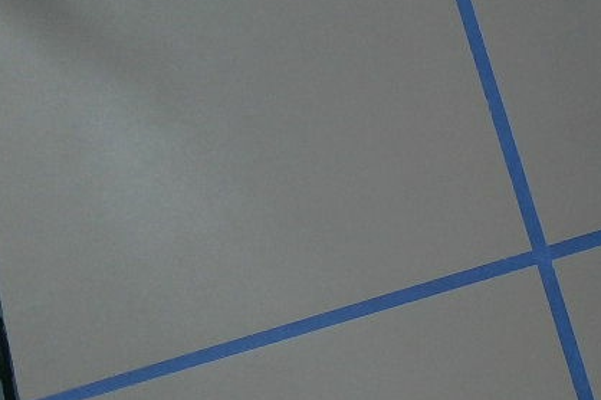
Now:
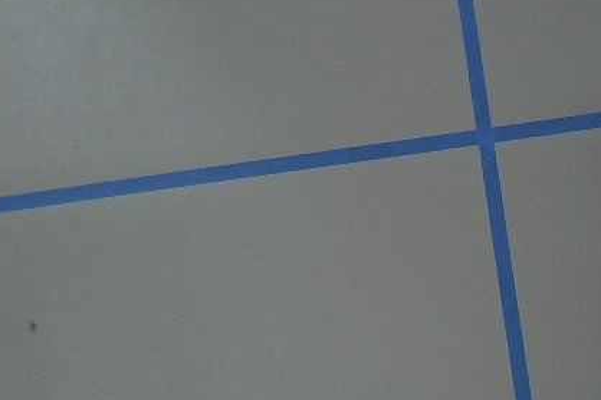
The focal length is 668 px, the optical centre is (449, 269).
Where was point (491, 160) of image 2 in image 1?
[550, 277]
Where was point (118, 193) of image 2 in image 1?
[219, 357]
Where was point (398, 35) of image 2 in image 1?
[447, 173]
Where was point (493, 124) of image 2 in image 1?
[548, 242]
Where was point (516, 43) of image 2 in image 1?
[559, 162]
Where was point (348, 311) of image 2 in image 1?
out of view
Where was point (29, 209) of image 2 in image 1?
[146, 381]
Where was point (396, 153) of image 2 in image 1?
[460, 284]
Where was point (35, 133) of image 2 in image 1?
[144, 313]
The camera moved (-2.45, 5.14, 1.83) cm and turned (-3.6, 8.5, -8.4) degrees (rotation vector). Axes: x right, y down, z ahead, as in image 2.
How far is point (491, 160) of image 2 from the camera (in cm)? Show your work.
Same point in image 1: (550, 277)
Lens distortion: small
With the camera's turn undone = (550, 277) rotated by (3.6, -8.5, 8.4) degrees = (451, 243)
Shift in y = 243 − 160 = 83 px
Pixels from centre = 243 − 269 = -26 px
Depth = (focal length × move down − pixels from centre × move ahead) ÷ shift = (668 × 5.14 − (-26) × 1.83) ÷ 83 = (3433.52 − (-47.58)) ÷ 83 = 3481.1 ÷ 83 = 41.9 cm
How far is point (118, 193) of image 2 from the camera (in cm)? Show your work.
Same point in image 1: (219, 357)
Lens distortion: small
With the camera's turn undone = (219, 357) rotated by (3.6, -8.5, 8.4) degrees = (95, 275)
Shift in y = 275 − 193 = 82 px
Pixels from centre = 275 − 269 = 6 px
Depth = (focal length × move down − pixels from centre × move ahead) ÷ shift = (668 × 5.14 − 6 × 1.83) ÷ 82 = (3433.52 − 10.98) ÷ 82 = 3422.54 ÷ 82 = 41.7 cm
